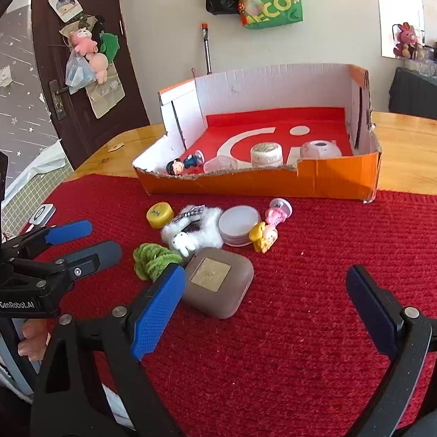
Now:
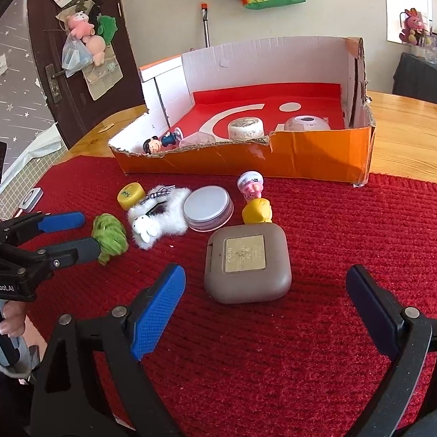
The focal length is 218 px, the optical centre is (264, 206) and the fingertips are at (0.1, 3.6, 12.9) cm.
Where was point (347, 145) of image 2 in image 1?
[359, 169]
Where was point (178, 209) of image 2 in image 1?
[214, 227]
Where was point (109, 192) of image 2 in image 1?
[133, 211]
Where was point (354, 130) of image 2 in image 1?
[364, 156]
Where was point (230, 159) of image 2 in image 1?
[258, 182]
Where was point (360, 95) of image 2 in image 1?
[366, 122]
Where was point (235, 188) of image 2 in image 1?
[263, 208]
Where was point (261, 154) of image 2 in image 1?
[288, 178]
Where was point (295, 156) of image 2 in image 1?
[316, 179]
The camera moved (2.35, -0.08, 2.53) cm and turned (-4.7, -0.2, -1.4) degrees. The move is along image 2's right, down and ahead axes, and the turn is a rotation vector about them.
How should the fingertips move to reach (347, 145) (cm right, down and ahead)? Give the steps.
Match in image 1: (359, 169)
Lens distortion: too large to triangulate
Depth by eye ≈ 14.0 cm
Right of the camera ≈ 5.8 cm
Down from the camera ≈ -4.2 cm
From the fingertips = (right, down, depth) − fingertips = (5.8, -4.2, 14.0) − (0.1, 3.6, 12.9) = (5.7, -7.8, 1.1) cm
Would the fingertips close on that exact spot? no
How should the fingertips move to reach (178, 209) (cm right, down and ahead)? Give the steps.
Match in image 1: (214, 227)
Lens distortion: too large to triangulate
Depth by eye ≈ 15.9 cm
Right of the camera ≈ -6.6 cm
Down from the camera ≈ 0.3 cm
From the fingertips = (right, down, depth) − fingertips = (-6.6, 0.3, 15.9) − (0.1, 3.6, 12.9) = (-6.7, -3.3, 3.0) cm
Would the fingertips close on that exact spot? no
